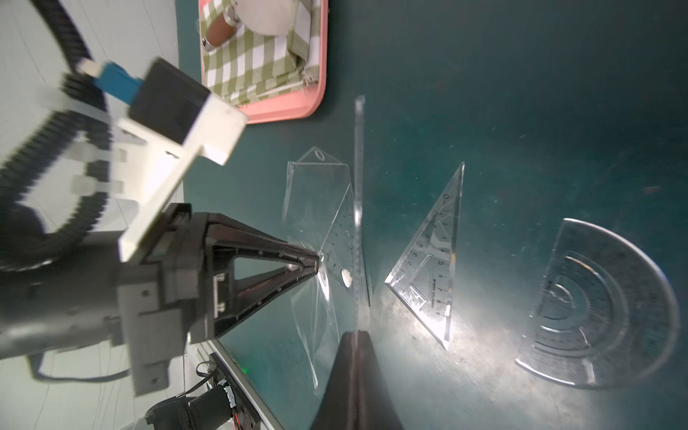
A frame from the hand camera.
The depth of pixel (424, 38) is 19.2 centimeters.
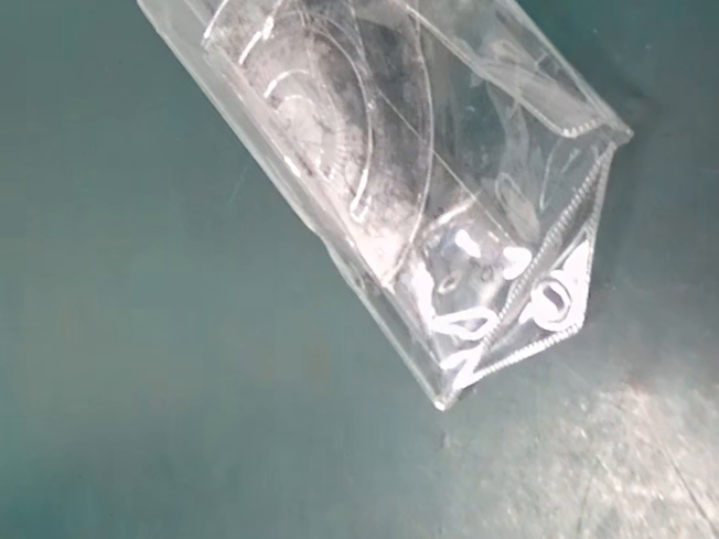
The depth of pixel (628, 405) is 15.9 centimeters.
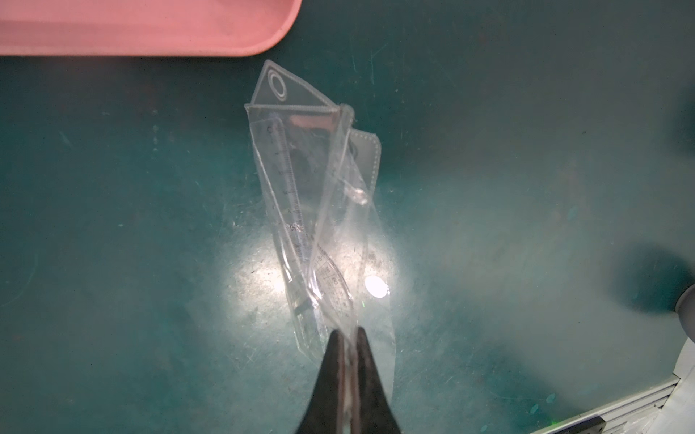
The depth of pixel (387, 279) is 19.4 centimeters.
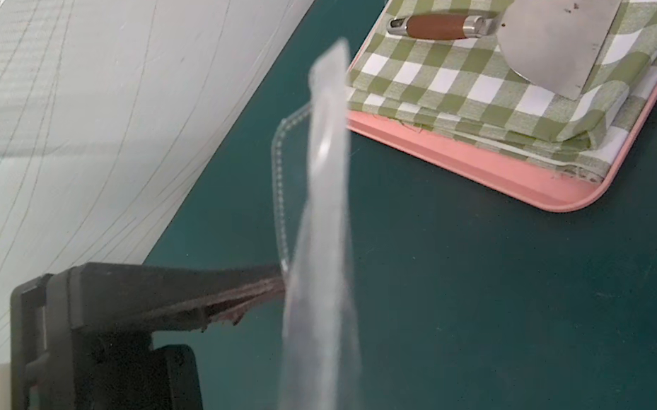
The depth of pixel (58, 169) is 59.4 centimeters.
